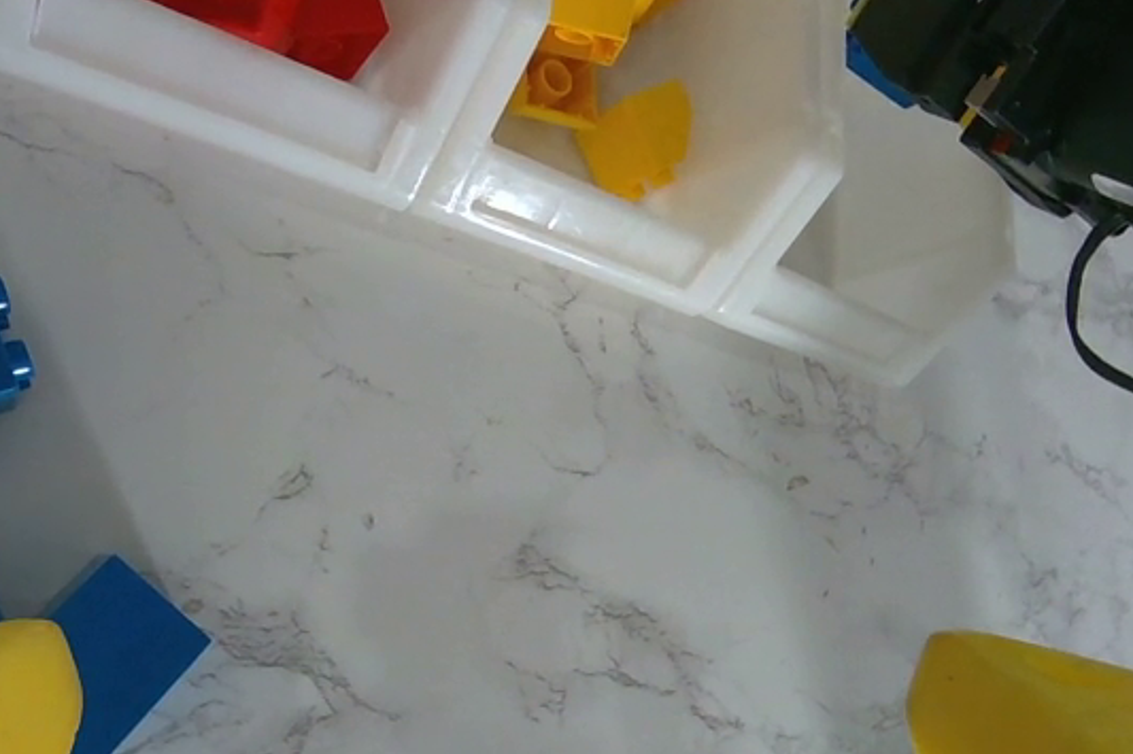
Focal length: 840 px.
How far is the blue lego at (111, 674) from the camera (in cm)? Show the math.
Actual size ≈ 3.2 cm
Edges: (45, 615), (149, 708)
Size in pixels = √((149 − 45)² + (708 − 615)²) = 140 px
Depth = focal length × actual size ÷ size in pixels = 840 × 3.2 ÷ 140 = 19.2 cm
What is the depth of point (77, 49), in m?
0.201
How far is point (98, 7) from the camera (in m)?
0.197
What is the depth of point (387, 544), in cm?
26.2
